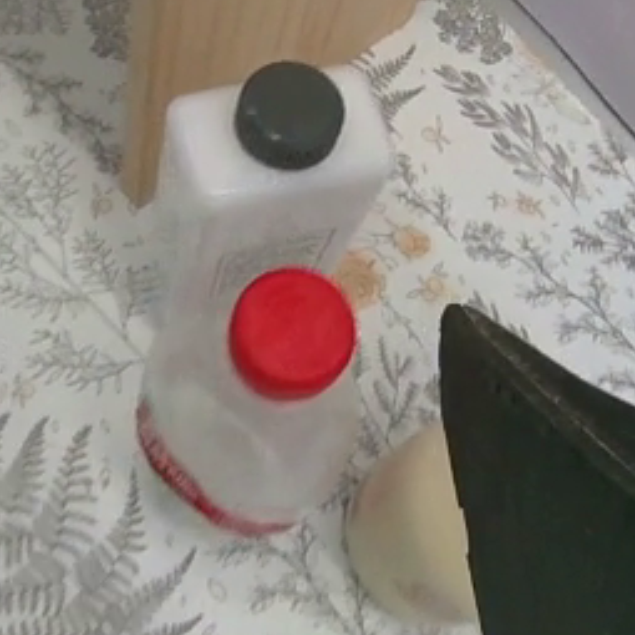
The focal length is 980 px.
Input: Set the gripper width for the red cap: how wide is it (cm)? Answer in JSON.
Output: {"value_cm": 3.0}
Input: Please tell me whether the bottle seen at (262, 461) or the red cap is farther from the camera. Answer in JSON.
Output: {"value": "bottle"}
